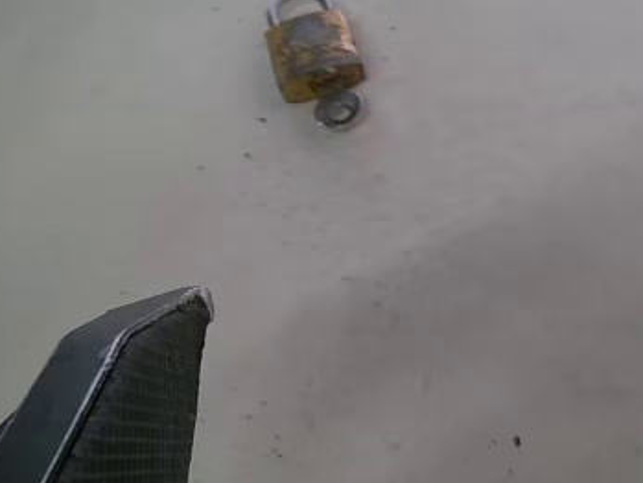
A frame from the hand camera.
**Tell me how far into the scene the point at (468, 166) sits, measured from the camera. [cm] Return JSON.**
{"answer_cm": 18.8}

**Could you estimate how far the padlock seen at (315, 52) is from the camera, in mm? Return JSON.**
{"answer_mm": 207}

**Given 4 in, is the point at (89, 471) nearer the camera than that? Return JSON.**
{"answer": true}

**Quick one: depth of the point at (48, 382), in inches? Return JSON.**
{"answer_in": 2.8}

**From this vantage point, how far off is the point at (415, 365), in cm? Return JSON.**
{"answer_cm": 15.8}

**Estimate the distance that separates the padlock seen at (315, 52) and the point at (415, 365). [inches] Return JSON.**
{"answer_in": 3.8}

